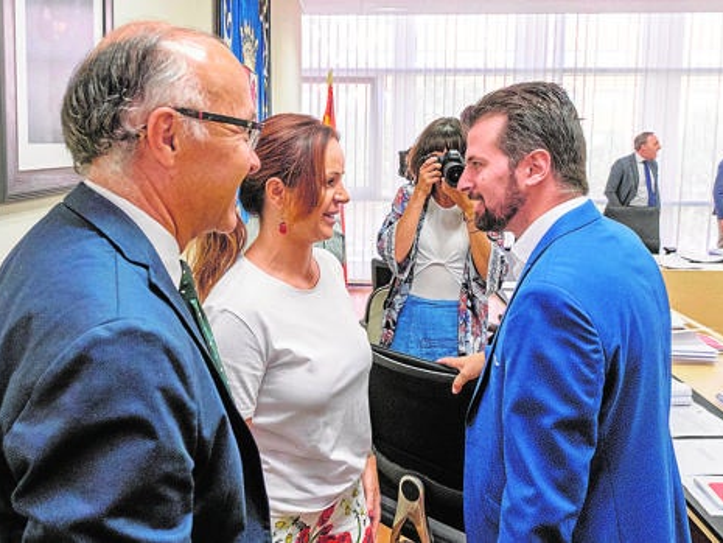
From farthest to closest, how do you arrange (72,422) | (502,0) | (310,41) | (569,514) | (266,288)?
(310,41) → (502,0) → (266,288) → (569,514) → (72,422)

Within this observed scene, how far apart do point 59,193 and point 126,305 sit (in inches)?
30.7

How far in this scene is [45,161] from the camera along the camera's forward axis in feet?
4.07

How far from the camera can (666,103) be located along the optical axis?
757cm

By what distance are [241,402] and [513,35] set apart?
7235mm

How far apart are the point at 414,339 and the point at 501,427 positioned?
1.25 m

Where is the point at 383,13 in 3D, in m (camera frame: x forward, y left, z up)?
(7.28, -0.22, 2.58)

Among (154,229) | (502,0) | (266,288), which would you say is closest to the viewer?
(154,229)

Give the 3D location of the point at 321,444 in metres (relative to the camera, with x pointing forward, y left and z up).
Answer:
(1.32, 0.07, -0.31)

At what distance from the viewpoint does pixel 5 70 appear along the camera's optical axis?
1088mm

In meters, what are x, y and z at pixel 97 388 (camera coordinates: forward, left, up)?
(0.62, 0.22, -0.10)

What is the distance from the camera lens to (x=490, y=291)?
8.24 feet

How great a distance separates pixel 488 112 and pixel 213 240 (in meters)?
0.62

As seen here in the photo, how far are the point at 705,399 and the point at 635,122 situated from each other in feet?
19.9

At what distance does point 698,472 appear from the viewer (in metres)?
1.66

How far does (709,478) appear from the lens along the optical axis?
1609mm

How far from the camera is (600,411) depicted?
46.6 inches

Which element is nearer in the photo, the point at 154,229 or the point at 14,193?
the point at 154,229

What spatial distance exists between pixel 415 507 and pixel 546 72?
6842 mm

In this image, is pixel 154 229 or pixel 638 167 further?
pixel 638 167

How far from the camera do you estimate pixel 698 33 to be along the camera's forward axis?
743 cm

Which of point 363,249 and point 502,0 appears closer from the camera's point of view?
point 502,0

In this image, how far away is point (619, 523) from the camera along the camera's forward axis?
118 cm
